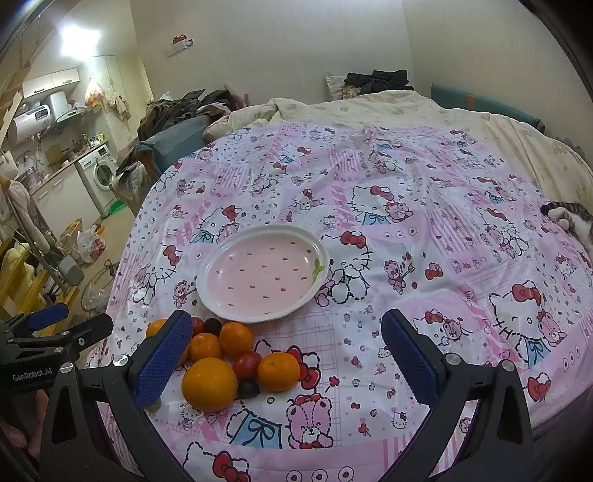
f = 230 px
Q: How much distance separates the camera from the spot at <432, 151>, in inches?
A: Looks like 21.3 in.
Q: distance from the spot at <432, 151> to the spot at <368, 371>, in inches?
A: I'd say 25.2 in.
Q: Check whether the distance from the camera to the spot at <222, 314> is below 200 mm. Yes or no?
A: no
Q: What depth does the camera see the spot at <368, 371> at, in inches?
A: I'd estimate 7.8 in.
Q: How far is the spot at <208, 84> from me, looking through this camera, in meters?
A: That's 1.257 m.
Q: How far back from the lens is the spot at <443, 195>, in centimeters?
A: It's about 36.4 cm away.
